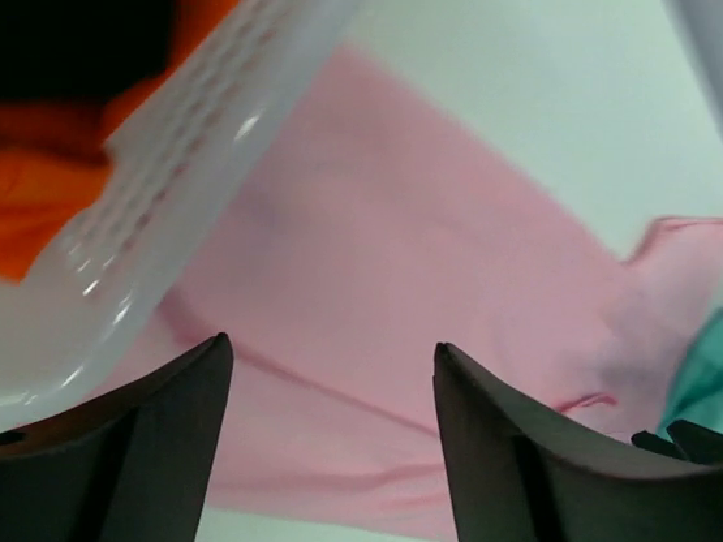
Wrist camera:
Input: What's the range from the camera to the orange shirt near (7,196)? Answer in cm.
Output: 16.2 centimetres
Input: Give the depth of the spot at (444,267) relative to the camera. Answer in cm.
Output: 36.1 centimetres
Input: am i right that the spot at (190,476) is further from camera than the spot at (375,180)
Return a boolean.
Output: false
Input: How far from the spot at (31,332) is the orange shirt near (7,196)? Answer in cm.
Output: 4.9 centimetres
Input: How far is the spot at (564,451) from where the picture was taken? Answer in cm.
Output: 7.2 centimetres
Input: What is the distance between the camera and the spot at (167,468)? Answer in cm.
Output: 9.9 centimetres
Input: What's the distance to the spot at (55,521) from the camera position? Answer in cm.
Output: 6.2 centimetres
